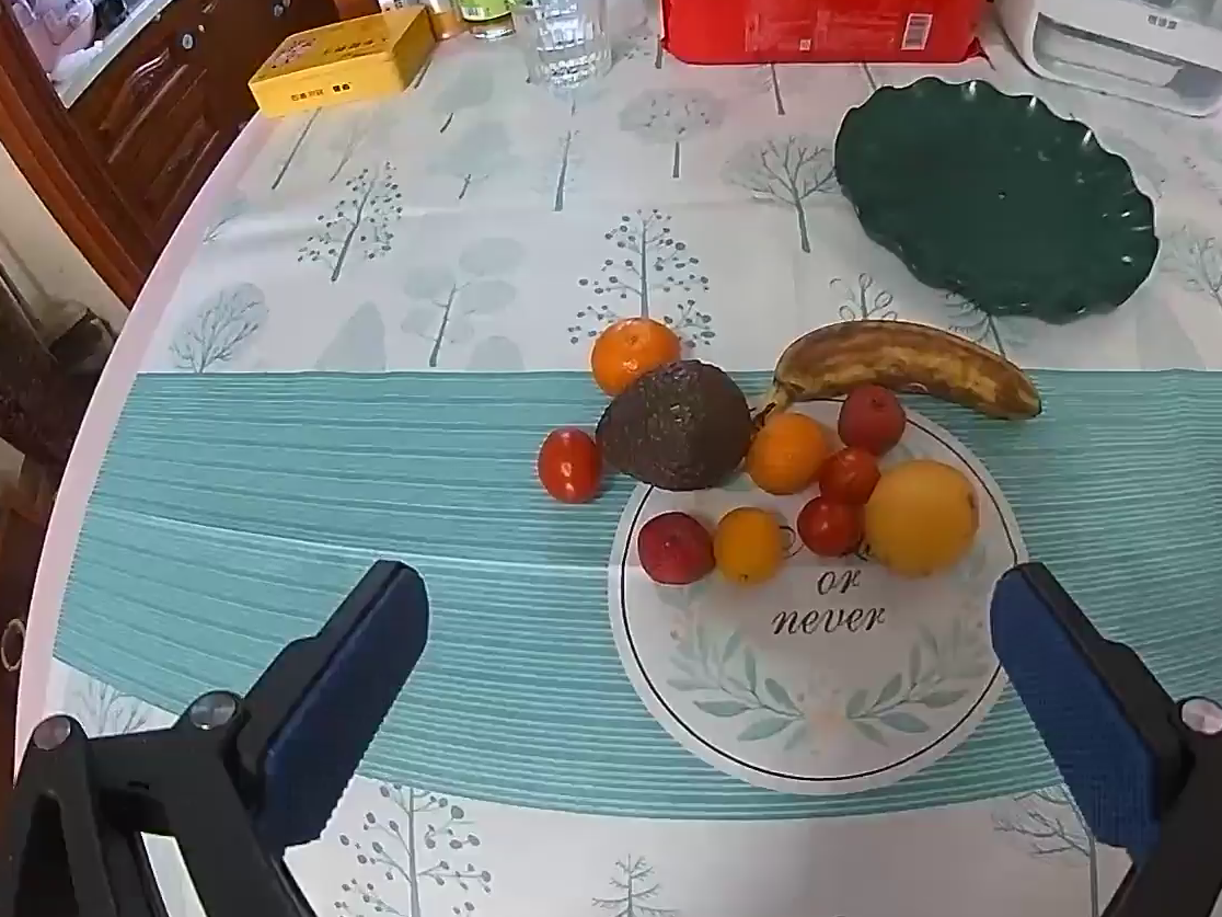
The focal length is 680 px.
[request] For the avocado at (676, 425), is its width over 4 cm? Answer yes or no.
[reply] Yes
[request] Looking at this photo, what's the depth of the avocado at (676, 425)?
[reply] 29.5 cm
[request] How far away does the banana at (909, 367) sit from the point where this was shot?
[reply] 33.6 cm
